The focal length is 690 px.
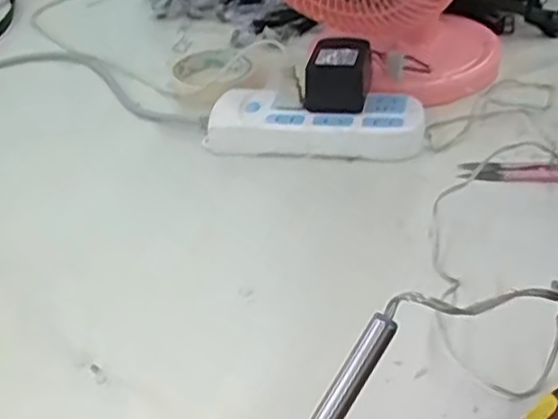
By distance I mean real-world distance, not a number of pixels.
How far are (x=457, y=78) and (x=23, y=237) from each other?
0.390 metres

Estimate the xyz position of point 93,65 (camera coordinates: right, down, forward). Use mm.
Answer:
(-206, -160, 777)

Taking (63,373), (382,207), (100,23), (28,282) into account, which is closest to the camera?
(63,373)

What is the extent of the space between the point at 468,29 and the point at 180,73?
314 millimetres

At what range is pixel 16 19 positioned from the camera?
2.912 ft

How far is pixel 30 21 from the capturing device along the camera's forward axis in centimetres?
88.5

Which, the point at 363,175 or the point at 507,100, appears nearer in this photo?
the point at 363,175

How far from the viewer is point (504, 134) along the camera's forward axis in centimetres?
59.5

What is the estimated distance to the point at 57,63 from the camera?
2.504 feet

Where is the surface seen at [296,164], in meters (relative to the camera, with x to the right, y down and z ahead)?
(0.014, -0.037, 0.582)

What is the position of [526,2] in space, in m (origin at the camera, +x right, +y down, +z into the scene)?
(0.302, -0.253, 0.841)

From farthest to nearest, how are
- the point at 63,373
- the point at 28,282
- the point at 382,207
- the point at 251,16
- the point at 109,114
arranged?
1. the point at 251,16
2. the point at 109,114
3. the point at 382,207
4. the point at 28,282
5. the point at 63,373

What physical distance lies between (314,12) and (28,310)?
0.386 meters

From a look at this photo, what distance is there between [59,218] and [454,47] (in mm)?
465

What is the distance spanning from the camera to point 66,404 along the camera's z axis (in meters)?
0.401

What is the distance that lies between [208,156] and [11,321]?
23.1 centimetres

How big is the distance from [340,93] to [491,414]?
1.026ft

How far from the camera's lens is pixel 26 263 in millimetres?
485

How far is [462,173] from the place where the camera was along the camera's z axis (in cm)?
55.7

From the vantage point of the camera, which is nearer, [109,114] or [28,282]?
[28,282]

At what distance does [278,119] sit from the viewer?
0.597 metres

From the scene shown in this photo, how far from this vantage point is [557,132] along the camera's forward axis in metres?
0.579

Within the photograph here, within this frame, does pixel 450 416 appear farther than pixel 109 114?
No
